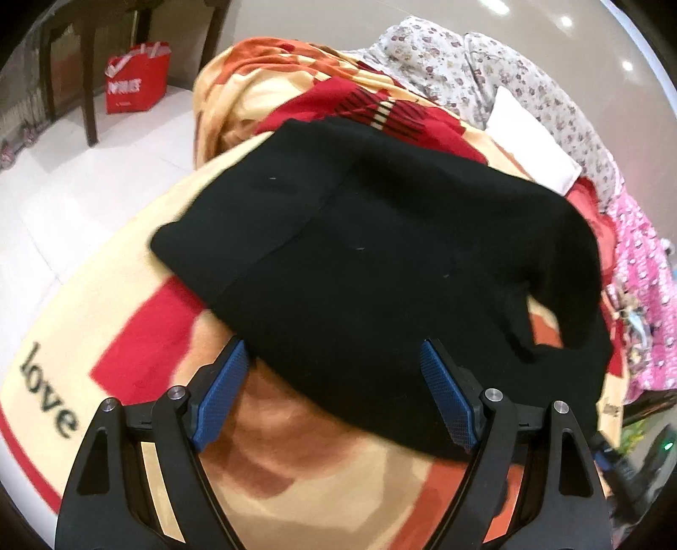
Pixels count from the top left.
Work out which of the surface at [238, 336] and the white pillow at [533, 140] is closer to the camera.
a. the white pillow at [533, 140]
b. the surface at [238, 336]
b
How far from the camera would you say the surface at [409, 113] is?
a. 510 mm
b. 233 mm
b
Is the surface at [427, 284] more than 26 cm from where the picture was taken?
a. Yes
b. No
b
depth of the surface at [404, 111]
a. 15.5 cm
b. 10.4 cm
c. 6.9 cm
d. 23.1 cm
d
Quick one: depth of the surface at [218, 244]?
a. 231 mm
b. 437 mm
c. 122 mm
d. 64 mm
c
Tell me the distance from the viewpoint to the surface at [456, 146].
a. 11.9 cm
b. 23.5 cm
b
